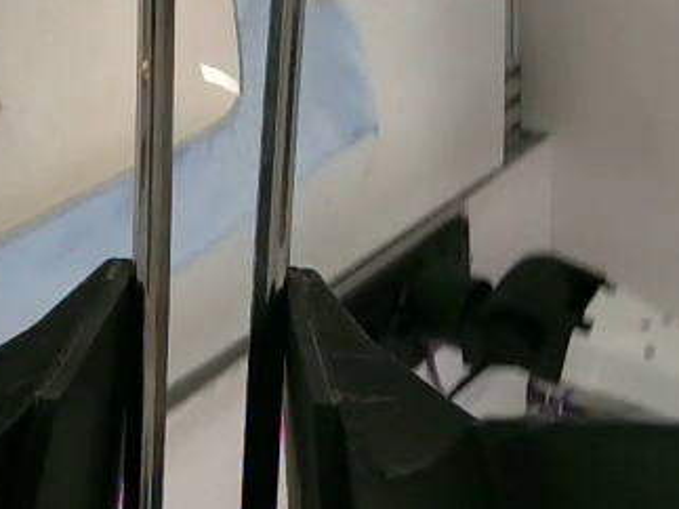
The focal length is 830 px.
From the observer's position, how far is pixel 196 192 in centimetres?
45.6

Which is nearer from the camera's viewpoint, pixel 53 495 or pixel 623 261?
pixel 53 495

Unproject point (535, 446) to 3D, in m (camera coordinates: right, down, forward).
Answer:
(0.008, 0.008, 0.036)

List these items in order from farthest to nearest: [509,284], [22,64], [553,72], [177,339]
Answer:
1. [553,72]
2. [509,284]
3. [177,339]
4. [22,64]

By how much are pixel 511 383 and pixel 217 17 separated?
0.63 meters

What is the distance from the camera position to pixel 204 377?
51.2 cm

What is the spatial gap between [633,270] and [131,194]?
0.63 meters

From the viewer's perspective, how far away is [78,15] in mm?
359

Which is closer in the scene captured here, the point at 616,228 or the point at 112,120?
the point at 112,120

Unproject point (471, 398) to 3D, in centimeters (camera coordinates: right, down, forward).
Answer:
(12.8, 14.1, 85.1)

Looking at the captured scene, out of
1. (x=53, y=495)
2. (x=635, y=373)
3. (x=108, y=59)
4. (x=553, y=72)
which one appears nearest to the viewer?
(x=53, y=495)

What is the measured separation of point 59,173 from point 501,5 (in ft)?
1.65

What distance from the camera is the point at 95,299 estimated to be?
11.8 cm

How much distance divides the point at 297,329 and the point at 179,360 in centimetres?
39.5

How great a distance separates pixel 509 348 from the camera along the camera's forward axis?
0.61 meters

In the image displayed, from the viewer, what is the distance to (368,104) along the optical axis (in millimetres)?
567

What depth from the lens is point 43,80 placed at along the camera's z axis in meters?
0.35

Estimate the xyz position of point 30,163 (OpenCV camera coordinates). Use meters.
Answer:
(-0.137, -0.040, 0.353)

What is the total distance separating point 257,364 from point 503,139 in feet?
2.32

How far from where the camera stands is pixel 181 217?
0.45 metres

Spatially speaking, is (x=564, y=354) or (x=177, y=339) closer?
(x=177, y=339)

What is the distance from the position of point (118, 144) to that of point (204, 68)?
0.07 m

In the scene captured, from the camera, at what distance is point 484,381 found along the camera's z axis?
2.843 ft
